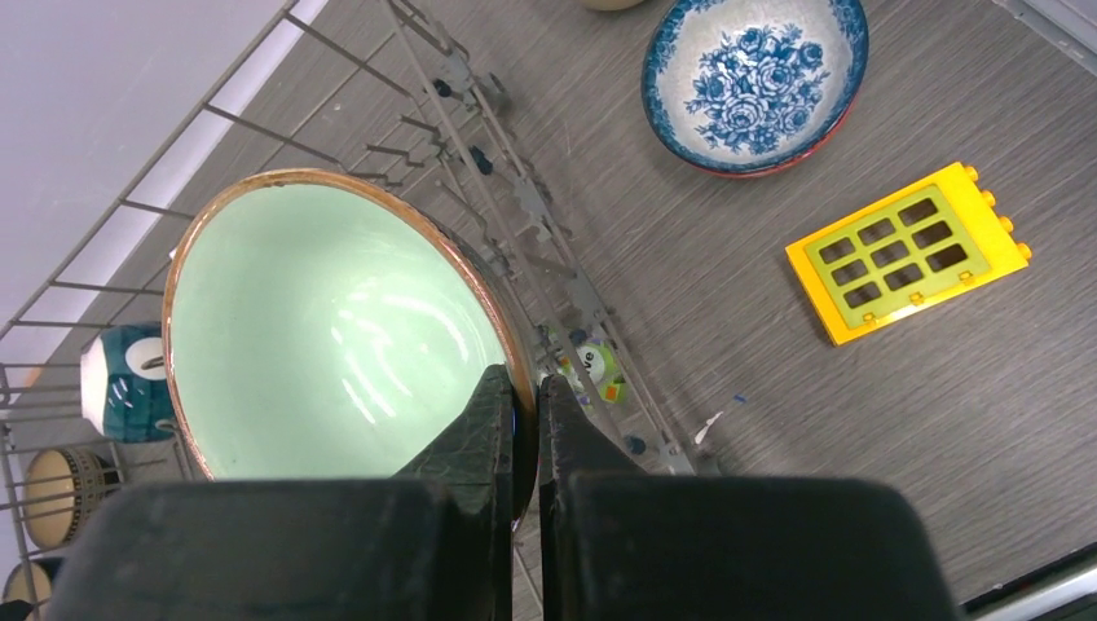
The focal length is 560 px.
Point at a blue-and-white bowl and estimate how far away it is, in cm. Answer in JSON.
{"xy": [756, 64], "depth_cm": 34.6}
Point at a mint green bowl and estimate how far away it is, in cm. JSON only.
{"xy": [340, 329], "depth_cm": 17.8}
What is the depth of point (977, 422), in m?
0.307
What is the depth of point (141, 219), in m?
0.683
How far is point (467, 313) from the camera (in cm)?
16.2
